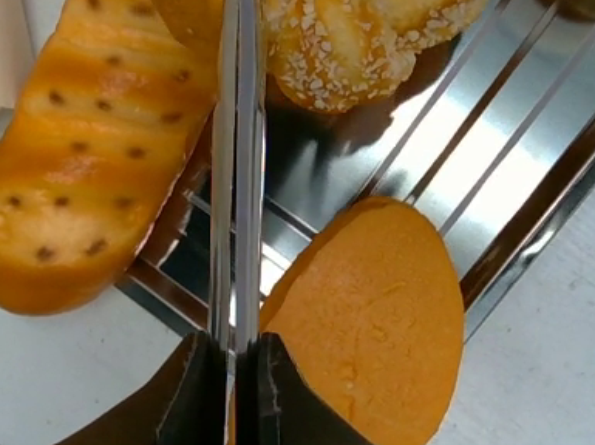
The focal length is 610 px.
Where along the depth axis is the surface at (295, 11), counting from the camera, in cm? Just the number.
18.0
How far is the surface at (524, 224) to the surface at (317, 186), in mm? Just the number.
106
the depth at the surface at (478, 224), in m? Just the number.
0.315
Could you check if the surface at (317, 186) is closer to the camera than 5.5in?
No.
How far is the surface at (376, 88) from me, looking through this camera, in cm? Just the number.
20.2
